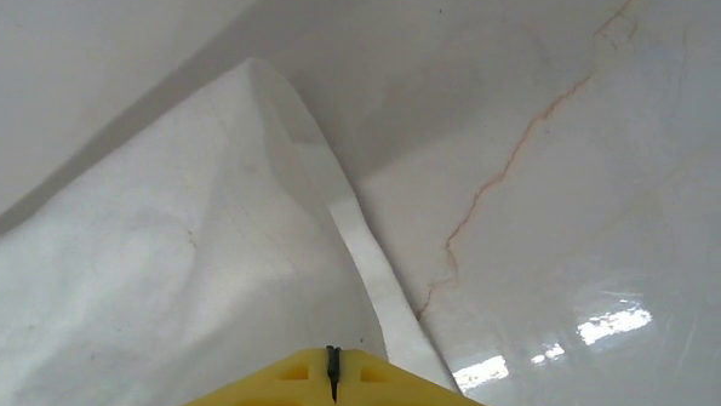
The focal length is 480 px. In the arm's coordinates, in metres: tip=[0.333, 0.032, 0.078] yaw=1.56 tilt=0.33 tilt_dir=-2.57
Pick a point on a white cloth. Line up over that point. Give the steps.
White cloth: pixel (192, 262)
Where the gripper would land: (373, 271)
Error right in the image ≈ -0.062 m
Error up in the image ≈ 0.000 m
Image right, in the arm's axes = (cos(yaw), sin(yaw)) = (cos(1.56), sin(1.56)) = (0.011, 1.000)
Image up, in the arm's axes = (-sin(yaw), cos(yaw)) = (-1.000, 0.011)
Move = error right × image right + error up × image up = -0.062 × (0.011, 1.000) + 0.000 × (-1.000, 0.011) = (-0.001, -0.062) m
New position = tip + move = (0.333, 0.032) + (-0.001, -0.062) = (0.332, -0.030) m
Distance to move = √((-0.001)² + (-0.062)²) = 0.062 m
Already lined up (within 0.02 m)? 0.062 ≥ 0.02, so no
